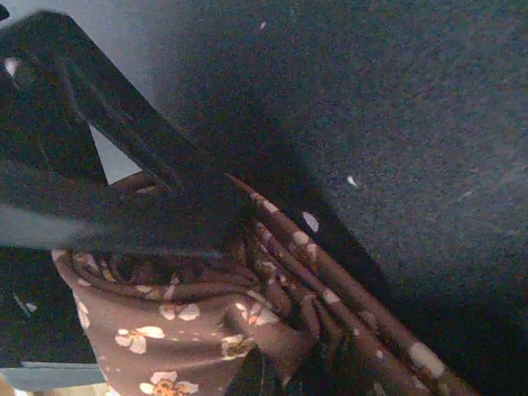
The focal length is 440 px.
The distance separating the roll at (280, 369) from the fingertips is 16 millimetres.
